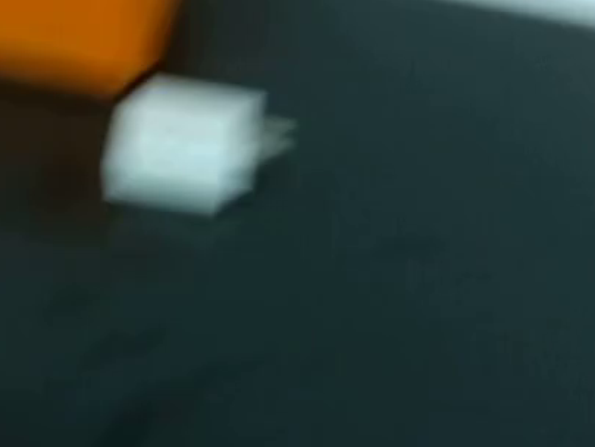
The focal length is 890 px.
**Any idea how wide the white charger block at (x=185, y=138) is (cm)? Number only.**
7.2

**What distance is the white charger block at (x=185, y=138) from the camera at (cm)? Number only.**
38.6

